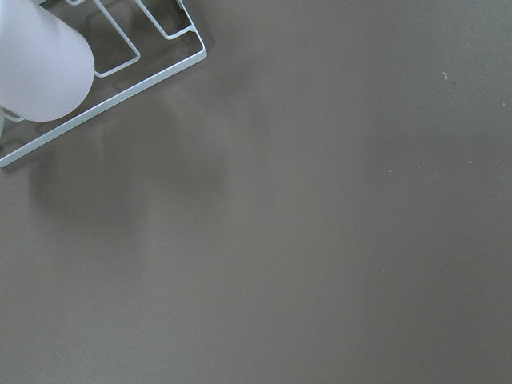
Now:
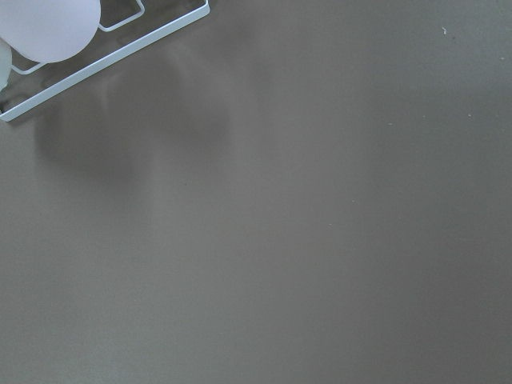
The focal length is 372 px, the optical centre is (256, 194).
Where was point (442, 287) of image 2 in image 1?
[442, 338]
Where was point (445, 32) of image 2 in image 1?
[445, 77]
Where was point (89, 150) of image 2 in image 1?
[84, 196]
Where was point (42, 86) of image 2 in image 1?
[37, 131]
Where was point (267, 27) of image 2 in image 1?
[265, 72]
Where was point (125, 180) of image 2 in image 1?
[121, 227]
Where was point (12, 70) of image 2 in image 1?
[5, 119]
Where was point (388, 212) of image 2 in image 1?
[388, 261]
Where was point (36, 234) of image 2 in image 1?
[30, 283]
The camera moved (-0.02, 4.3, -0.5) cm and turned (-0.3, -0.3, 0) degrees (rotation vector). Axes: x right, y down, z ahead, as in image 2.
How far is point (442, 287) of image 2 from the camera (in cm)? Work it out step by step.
Same point in image 1: (442, 338)
Lens distortion: small
With the camera's turn undone = (442, 338) rotated by (0.3, 0.3, 0) degrees = (444, 336)
Disparity in y = 336 − 287 = 49 px
Pixels from centre = 336 − 194 = 142 px
Depth = (focal length × move down − pixels from centre × move ahead) ÷ disparity = (372 × 4.3 − 142 × (-0.5)) ÷ 49 = (1599.6 − (-71)) ÷ 49 = 1670.6 ÷ 49 = 34.1 cm
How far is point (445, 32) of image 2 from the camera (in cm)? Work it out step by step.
Same point in image 1: (445, 77)
Lens distortion: small
With the camera's turn undone = (445, 77) rotated by (0.3, 0.3, 0) degrees = (448, 75)
Disparity in y = 75 − 32 = 43 px
Pixels from centre = 75 − 194 = -119 px
Depth = (focal length × move down − pixels from centre × move ahead) ÷ disparity = (372 × 4.3 − (-119) × (-0.5)) ÷ 43 = (1599.6 − 59.5) ÷ 43 = 1540.1 ÷ 43 = 35.8 cm
